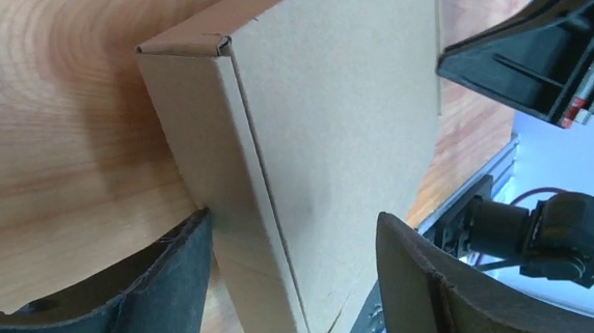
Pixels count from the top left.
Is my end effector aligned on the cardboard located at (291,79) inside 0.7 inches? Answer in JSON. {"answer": false}
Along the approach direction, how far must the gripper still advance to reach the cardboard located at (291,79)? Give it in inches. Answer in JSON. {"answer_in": 1.0}
